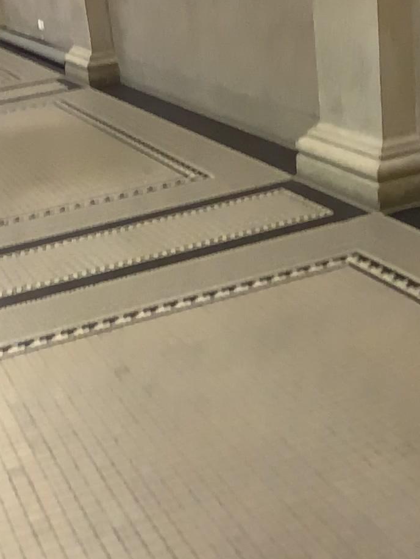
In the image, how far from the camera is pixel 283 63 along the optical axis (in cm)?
493

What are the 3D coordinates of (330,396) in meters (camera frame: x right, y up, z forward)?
(0.34, -0.34, 2.87)

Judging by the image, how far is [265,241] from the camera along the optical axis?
4.19 m

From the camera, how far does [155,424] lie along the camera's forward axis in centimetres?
282

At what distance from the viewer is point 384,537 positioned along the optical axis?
2.26 m

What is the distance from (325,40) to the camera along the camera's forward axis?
449 centimetres

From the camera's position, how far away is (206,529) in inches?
92.4

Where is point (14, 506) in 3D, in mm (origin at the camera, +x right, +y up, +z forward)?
(-502, -581, 2503)

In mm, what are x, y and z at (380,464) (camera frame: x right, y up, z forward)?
(427, -468, 2528)

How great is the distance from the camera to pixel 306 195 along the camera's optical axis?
15.6 ft

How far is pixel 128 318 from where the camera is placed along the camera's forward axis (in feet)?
11.7

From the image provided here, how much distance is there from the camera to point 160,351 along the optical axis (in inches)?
129
